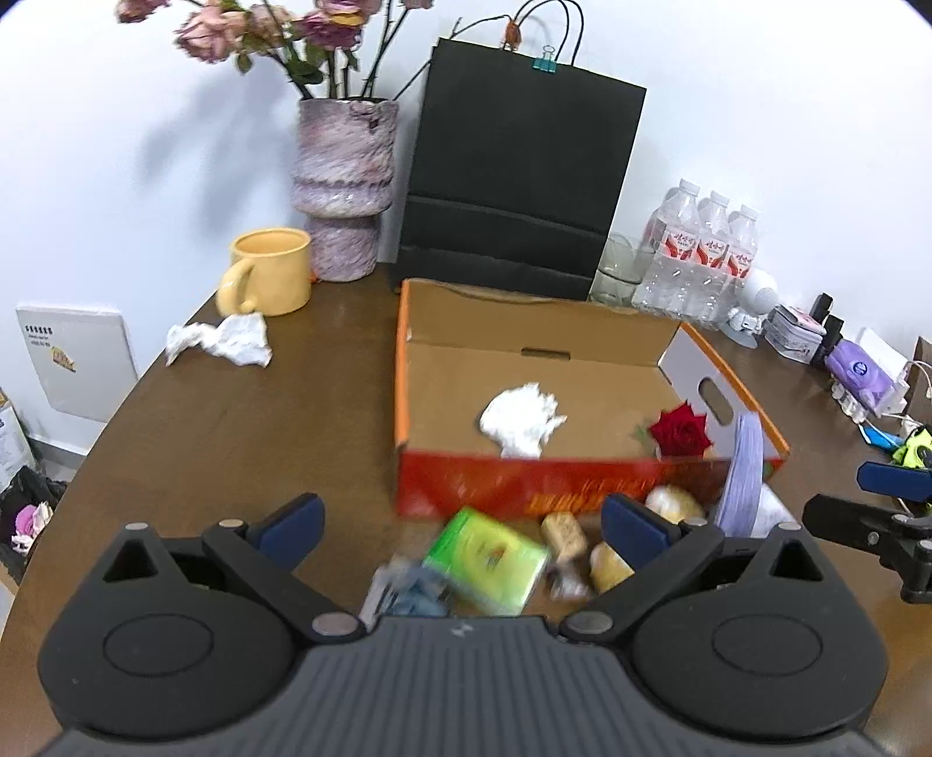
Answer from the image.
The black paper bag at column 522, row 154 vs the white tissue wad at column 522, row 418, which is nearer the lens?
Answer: Closer: the white tissue wad
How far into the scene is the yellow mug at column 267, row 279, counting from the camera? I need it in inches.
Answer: Somewhere near 17.0 in.
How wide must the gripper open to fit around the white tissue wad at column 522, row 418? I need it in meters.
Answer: About 0.058 m, judging by the image.
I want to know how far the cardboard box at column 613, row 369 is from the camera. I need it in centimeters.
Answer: It's 49.0 cm away.
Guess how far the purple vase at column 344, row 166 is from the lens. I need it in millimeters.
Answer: It's about 444 mm away.
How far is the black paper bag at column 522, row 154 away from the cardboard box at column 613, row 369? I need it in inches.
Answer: 10.9 in or so.
